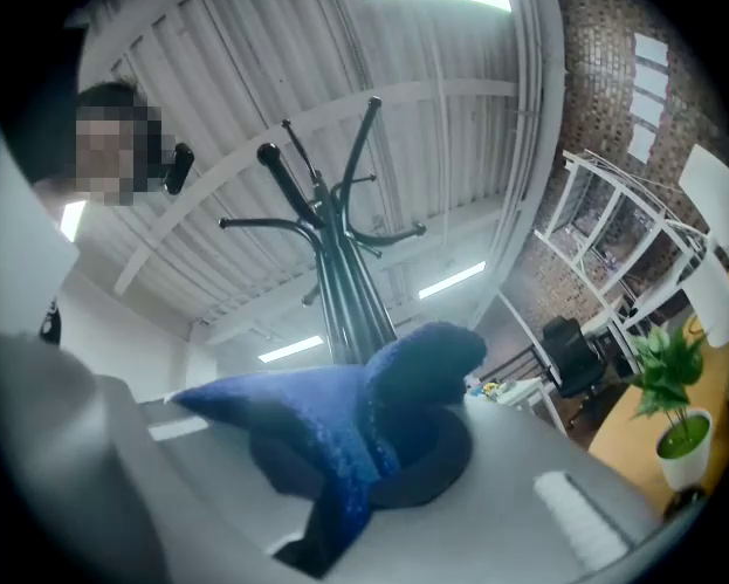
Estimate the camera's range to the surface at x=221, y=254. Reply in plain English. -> The camera sees the surface at x=221, y=254 at a depth of 1.76 m.
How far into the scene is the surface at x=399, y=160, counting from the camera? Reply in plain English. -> The picture puts the surface at x=399, y=160 at a depth of 1.56 m.
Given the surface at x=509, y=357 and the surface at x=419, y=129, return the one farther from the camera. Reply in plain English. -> Of the surface at x=509, y=357 and the surface at x=419, y=129, the more distant from the viewpoint is the surface at x=509, y=357.
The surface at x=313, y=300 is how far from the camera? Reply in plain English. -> The surface at x=313, y=300 lies at roughly 0.31 m from the camera.
